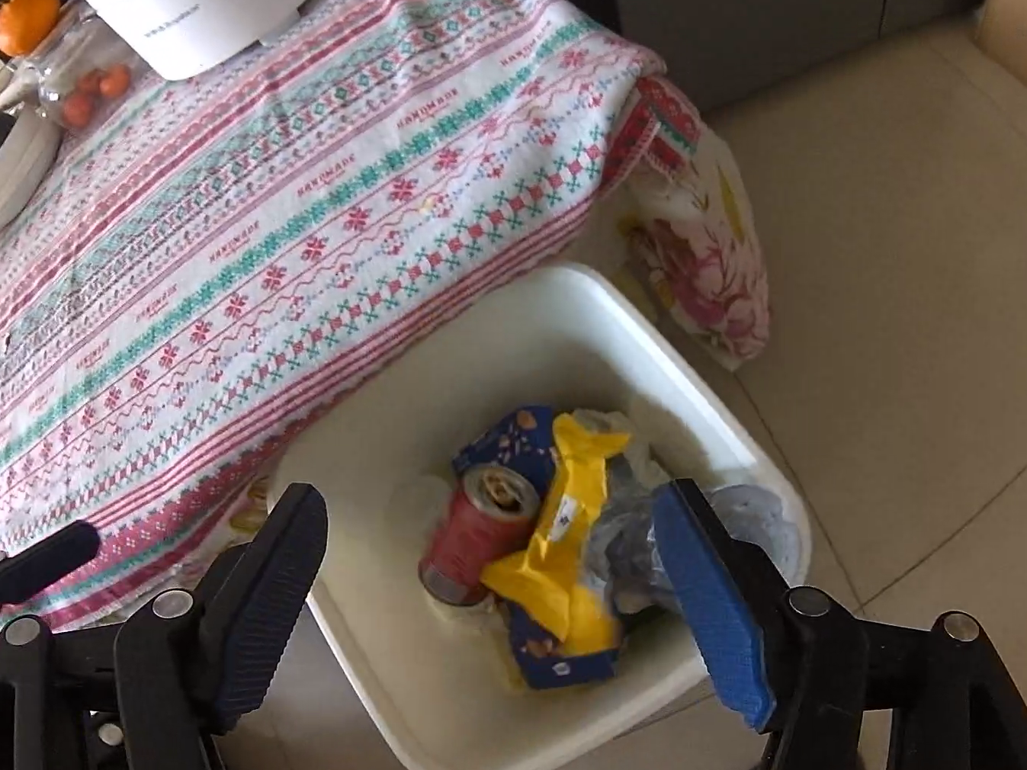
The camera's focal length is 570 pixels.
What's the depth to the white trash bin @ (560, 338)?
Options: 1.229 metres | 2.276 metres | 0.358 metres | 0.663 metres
0.358 metres
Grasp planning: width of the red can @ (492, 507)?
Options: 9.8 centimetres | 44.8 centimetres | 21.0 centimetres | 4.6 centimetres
4.6 centimetres
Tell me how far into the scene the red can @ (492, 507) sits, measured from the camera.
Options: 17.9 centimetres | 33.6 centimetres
33.6 centimetres
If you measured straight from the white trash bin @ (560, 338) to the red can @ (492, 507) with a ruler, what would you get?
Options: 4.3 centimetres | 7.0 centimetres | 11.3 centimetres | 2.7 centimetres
11.3 centimetres
